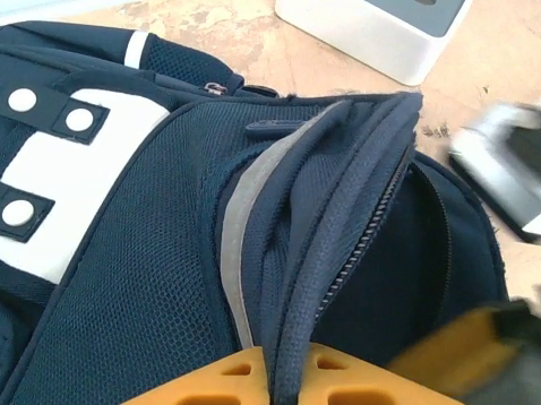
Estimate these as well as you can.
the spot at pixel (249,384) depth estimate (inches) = 2.9
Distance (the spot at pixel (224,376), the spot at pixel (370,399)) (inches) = 1.0
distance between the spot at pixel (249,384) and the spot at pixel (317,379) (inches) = 0.4
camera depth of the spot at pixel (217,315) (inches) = 5.9
